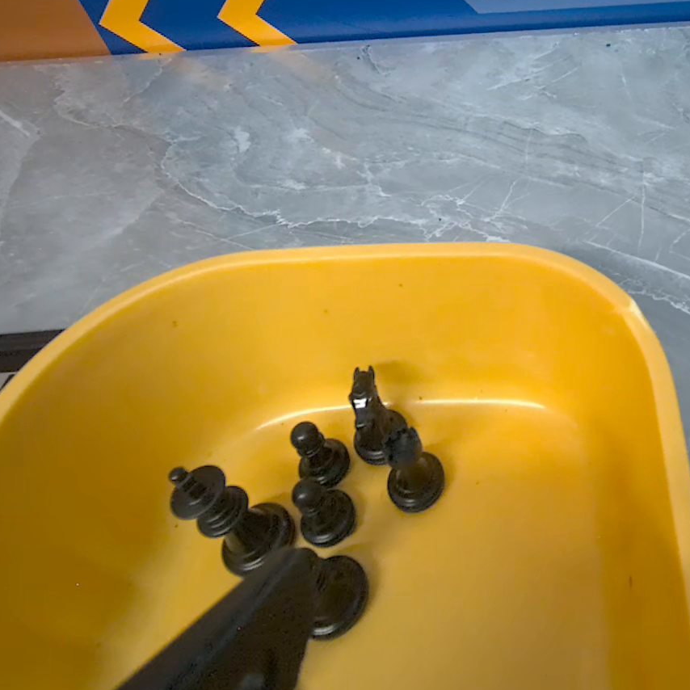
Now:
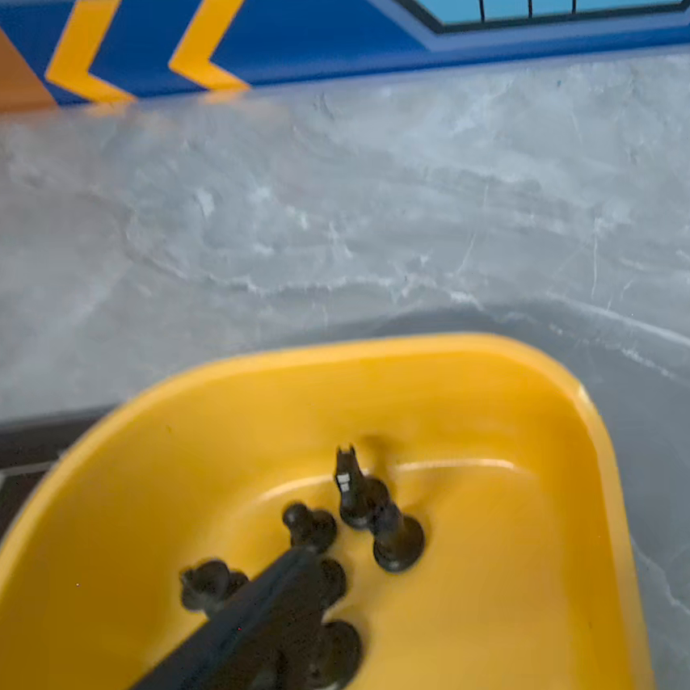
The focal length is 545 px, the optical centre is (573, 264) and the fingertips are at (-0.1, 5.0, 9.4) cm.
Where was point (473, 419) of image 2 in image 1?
[507, 353]
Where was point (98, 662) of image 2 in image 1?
[76, 570]
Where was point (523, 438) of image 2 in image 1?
[561, 377]
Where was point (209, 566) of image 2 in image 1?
[204, 470]
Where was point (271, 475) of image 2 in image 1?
[283, 398]
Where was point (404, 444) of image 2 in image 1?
[428, 377]
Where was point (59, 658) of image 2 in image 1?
[28, 558]
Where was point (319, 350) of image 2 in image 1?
[342, 248]
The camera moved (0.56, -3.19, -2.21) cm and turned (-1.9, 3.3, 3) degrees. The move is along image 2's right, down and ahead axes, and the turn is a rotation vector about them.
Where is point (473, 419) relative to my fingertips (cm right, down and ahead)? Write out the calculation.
Match in image 1: (507, 353)
Lens distortion: small
Corrected for the turn = (507, 353) rotated by (1.9, -3.3, -3) degrees = (480, 339)
Disparity in y = 339 - 419 = -80 px
Pixels from centre = 339 - 264 = 75 px
Depth = (focal length * move down - pixels from centre * move ahead) / disparity = (545 * (-3.19) - 75 * (-2.21)) / (-80) = (-1738.55 - (-165.75)) / (-80) = -1572.8 / (-80) = 19.7 cm
Right of the camera ~ -3.6 cm
Down from the camera ~ 5.2 cm
Offset = (right, down, depth) - fingertips = (-3.6, 5.2, 19.7) - (-0.1, 5.0, 9.4) = (-3.5, 0.2, 10.3) cm
If I closed now, would that point be between the fingertips? no
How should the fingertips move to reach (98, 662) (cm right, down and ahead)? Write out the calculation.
Match in image 1: (76, 570)
Lens distortion: small, but non-square pixels can throw off triangulation
Depth by eye ~ 15.7 cm
Right of the camera ~ -13.7 cm
Down from the camera ~ 10.8 cm
Offset = (right, down, depth) - fingertips = (-13.7, 10.8, 15.7) - (-0.1, 5.0, 9.4) = (-13.6, 5.8, 6.3) cm
If I closed now, would that point be between the fingertips? no
